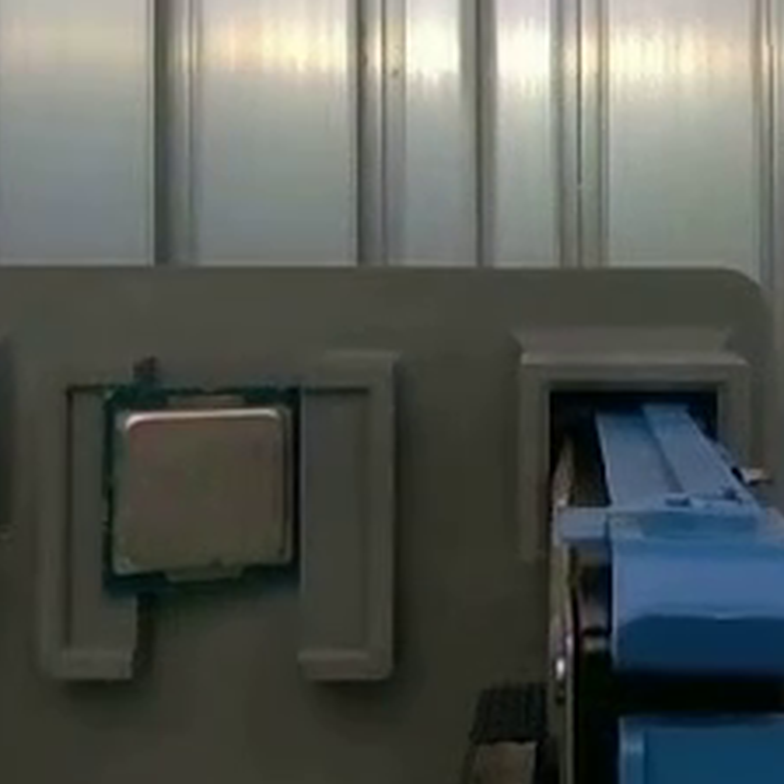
[request] how wide would u say the square silver chip @ <197, 502> is
Report lengths in cm.
[reply] About 3.2 cm across.
[request] distance camera the square silver chip @ <197, 502>
Report lengths in cm.
[reply] 25.6 cm.
